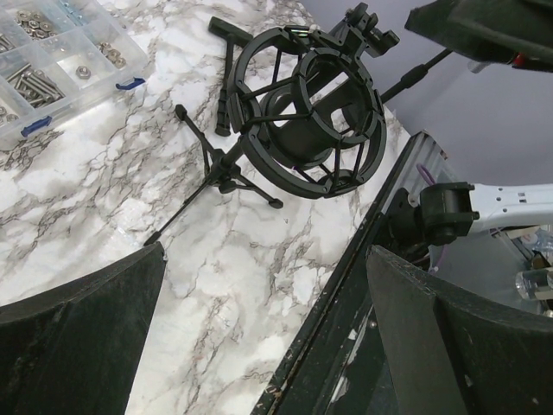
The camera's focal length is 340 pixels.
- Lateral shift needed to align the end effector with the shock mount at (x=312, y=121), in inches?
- 0.9 inches right
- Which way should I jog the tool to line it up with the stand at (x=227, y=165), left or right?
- Left
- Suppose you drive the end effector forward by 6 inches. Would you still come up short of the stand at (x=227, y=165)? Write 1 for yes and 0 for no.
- 1
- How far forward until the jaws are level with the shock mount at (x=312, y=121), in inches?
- Roughly 2.4 inches
